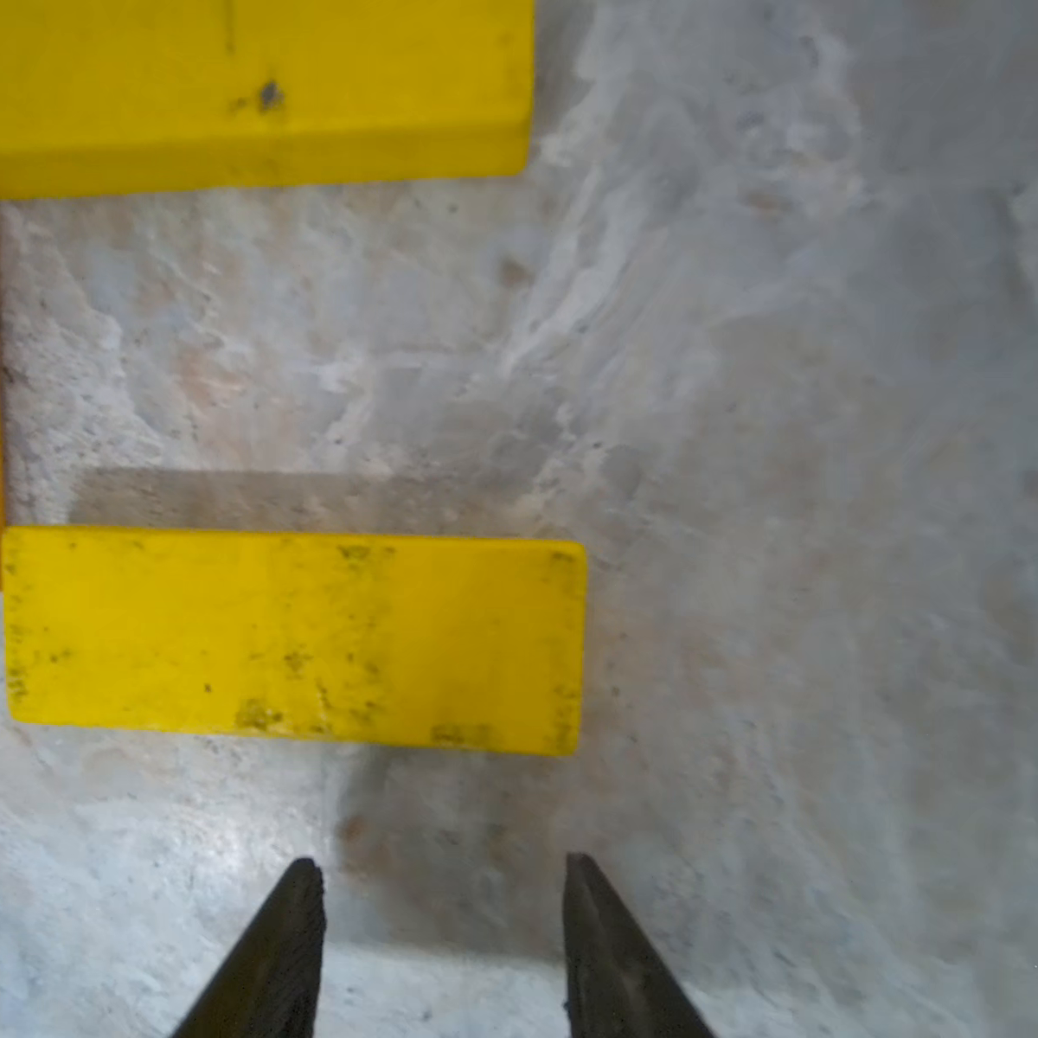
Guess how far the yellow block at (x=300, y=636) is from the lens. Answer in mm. 89 millimetres
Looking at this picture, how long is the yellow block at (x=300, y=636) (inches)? 3.5 inches
